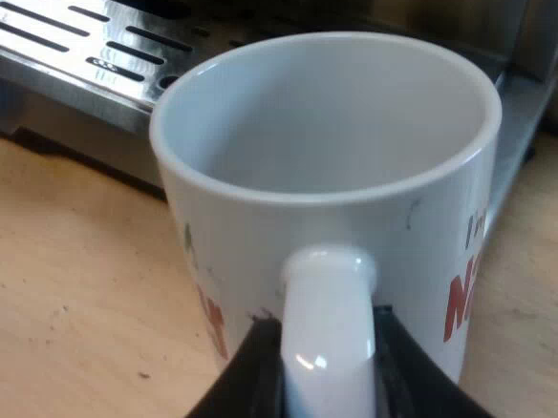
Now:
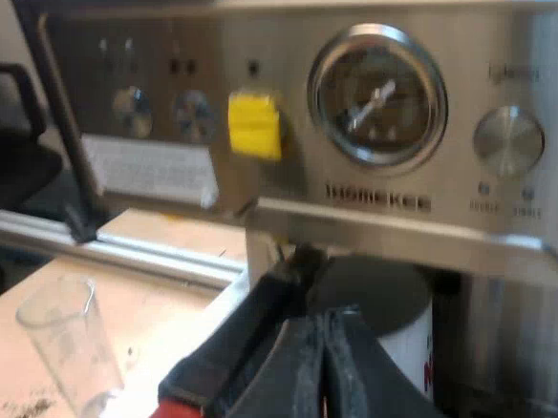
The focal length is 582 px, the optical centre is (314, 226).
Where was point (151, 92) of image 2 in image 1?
out of view
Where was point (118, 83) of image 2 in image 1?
out of view
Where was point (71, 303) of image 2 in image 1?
out of view
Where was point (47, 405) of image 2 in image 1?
out of view
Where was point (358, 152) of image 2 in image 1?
out of view
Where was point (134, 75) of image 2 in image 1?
out of view
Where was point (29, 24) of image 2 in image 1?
out of view
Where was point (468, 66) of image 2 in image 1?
out of view
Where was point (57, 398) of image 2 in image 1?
out of view
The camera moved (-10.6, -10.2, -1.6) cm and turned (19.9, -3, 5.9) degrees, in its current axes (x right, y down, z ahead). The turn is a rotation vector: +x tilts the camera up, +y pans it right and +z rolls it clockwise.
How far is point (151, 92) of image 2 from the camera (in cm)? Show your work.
In image 1: out of view, so can't triangulate
Estimated depth ≈ 23.0 cm
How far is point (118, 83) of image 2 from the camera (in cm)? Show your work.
In image 1: out of view, so can't triangulate
Estimated depth ≈ 23.4 cm
